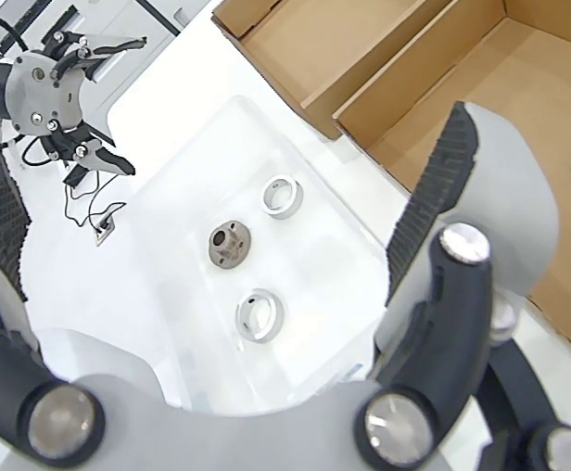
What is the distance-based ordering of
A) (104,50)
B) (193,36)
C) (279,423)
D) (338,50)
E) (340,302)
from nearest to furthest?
1. (279,423)
2. (104,50)
3. (340,302)
4. (338,50)
5. (193,36)

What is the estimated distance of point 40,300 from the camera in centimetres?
206.0

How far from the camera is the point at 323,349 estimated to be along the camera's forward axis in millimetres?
437

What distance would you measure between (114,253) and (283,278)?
1.519 m

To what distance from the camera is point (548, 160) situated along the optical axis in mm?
380

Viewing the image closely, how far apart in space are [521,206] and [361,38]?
519 mm

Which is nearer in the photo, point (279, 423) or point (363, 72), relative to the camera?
point (279, 423)

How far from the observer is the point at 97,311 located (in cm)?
177.5

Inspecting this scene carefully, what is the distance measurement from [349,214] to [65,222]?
2089 mm

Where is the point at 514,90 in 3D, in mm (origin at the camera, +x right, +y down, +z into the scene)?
(214, -133, 415)

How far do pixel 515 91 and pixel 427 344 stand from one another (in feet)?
1.373

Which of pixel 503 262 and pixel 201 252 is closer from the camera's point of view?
pixel 503 262

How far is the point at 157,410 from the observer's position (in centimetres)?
6.7

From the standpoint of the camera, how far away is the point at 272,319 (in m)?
0.466

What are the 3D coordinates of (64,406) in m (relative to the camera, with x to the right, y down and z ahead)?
(-0.030, 0.023, 0.063)

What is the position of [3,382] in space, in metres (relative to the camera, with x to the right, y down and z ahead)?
(-0.040, 0.021, 0.065)

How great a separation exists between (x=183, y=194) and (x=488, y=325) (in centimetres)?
50.6

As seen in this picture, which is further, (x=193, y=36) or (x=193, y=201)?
(x=193, y=36)

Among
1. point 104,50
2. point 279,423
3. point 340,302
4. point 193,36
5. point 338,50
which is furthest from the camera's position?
point 193,36

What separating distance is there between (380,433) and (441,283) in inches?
0.98

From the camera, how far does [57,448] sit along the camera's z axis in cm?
6.0

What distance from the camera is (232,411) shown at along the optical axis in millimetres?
464

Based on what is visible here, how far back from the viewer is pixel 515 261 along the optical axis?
0.084 metres
